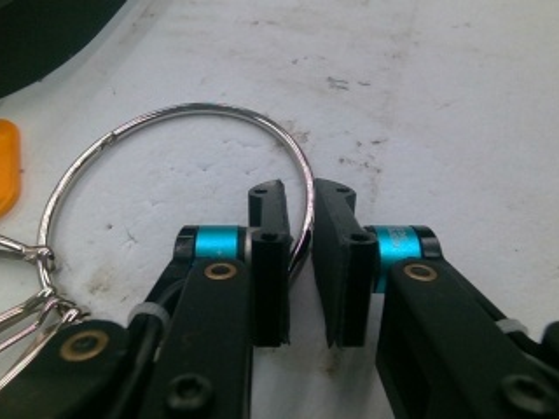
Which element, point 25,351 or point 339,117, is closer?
point 25,351

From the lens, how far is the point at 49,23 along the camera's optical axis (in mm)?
149

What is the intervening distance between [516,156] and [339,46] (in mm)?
77

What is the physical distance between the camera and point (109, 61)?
0.160 m

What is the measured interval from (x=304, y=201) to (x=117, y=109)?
0.085m

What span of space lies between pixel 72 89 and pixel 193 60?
2.03 inches

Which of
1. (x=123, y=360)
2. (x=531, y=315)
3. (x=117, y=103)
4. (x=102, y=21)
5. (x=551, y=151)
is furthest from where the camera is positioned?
(x=102, y=21)

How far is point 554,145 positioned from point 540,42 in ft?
0.163

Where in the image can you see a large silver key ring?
[200, 109]

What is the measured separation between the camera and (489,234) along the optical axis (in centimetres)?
11.0

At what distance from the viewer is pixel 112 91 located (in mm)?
151

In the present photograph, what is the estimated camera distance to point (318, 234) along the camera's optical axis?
0.093 metres

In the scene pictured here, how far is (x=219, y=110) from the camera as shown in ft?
0.460

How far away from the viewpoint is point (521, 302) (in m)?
0.101

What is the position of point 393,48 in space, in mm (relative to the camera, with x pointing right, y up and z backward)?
(45, 64, -151)

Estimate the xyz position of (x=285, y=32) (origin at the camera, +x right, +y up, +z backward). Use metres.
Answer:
(0.003, 0.075, -0.160)

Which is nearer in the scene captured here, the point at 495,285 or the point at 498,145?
the point at 495,285

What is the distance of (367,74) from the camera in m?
0.145
